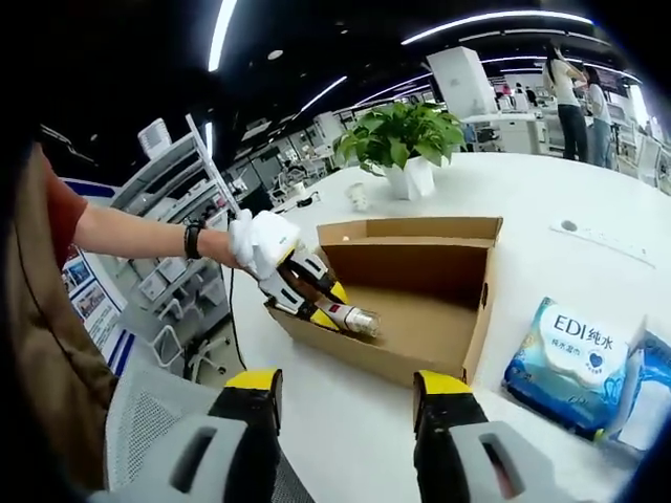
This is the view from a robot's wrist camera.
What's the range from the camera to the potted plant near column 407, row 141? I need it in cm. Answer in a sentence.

Along the camera's viewing axis, the potted plant near column 407, row 141 is 49.9 cm out.

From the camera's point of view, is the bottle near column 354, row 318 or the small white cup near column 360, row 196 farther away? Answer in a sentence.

Looking at the small white cup near column 360, row 196 and the bottle near column 354, row 318, the one further back is the small white cup.

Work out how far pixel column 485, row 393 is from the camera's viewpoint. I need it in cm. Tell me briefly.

Pixel column 485, row 393 is at a depth of 17.2 cm.

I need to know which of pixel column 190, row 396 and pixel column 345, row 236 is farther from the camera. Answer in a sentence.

Between pixel column 345, row 236 and pixel column 190, row 396, the one that lies farther from the camera is pixel column 345, row 236.

